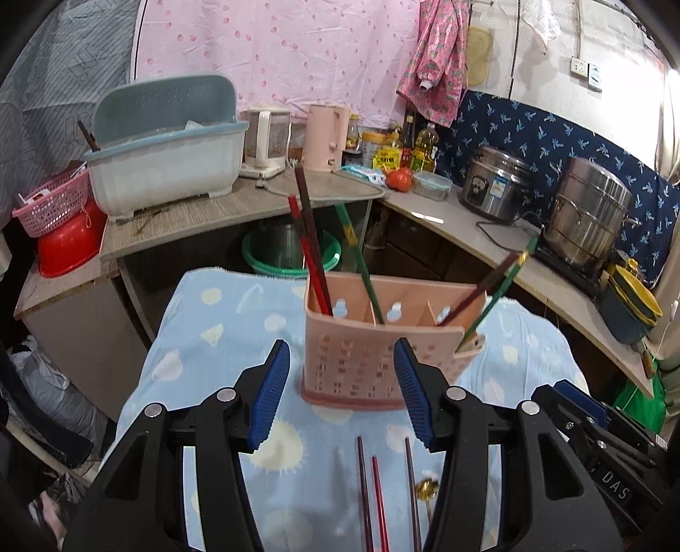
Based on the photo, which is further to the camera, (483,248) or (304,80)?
(304,80)

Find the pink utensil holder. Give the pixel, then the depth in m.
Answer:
[383, 353], 0.220 m

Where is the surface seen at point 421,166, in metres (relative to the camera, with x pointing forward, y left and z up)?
(1.025, -0.350, 0.473)

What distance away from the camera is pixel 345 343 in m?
0.216

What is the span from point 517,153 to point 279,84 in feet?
3.328

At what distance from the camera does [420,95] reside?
974mm

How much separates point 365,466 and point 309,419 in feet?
0.272

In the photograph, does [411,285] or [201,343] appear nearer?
[411,285]

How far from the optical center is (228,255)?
92.1 cm

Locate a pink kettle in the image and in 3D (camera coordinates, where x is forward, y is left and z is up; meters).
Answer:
[325,138], at (0.801, 0.051, 0.466)

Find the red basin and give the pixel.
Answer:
[70, 251]

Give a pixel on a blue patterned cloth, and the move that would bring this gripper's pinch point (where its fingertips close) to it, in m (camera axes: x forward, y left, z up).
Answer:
[221,323], offset (0.207, 0.167, -0.032)

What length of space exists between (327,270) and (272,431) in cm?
61.3

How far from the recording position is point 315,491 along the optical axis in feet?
0.637

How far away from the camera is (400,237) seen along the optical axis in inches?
37.86

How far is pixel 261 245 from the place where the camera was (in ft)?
2.776

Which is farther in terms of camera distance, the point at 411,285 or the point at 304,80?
the point at 304,80

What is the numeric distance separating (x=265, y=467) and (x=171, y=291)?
767 mm

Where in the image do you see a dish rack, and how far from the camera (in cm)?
(170, 161), 43.5 cm

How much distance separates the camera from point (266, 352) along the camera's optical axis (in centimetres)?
32.3

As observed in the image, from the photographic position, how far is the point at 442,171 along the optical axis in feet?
4.151

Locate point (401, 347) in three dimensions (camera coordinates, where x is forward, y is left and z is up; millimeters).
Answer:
(113, -27, -32)
